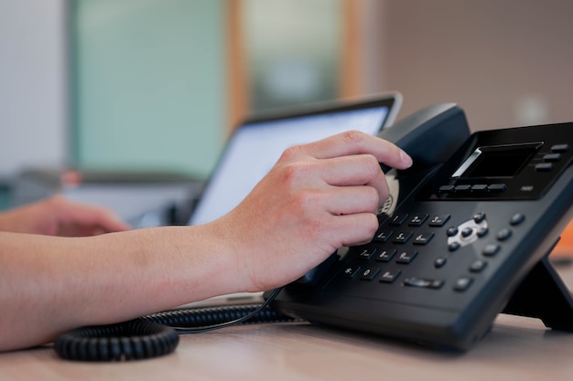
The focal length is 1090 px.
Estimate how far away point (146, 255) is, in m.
0.749
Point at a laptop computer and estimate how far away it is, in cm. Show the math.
Location: (269, 148)
Endpoints: (185, 305), (395, 91)
Span in the image = √((395 − 185)² + (305 − 91)²) = 300 px
True span ≈ 35.7 cm
Distance from the camera = focal length × true span / span in the image = 1090 × 35.7 / 300 = 129.7 cm
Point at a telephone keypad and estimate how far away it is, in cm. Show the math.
Location: (428, 255)
Endpoints: (342, 271), (522, 224)
Span in the image = √((522 − 342)² + (271 − 224)²) = 186 px
True span ≈ 12.4 cm
Distance from the camera = focal length × true span / span in the image = 1090 × 12.4 / 186 = 72.7 cm
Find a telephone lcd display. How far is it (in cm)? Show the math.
Location: (498, 161)
Endpoints: (457, 171), (540, 144)
Span in the image = √((540 − 457)² + (171 − 144)²) = 87 px
True span ≈ 6.2 cm
Distance from the camera = focal length × true span / span in the image = 1090 × 6.2 / 87 = 77.7 cm
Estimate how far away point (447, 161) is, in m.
0.821
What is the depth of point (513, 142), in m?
0.776
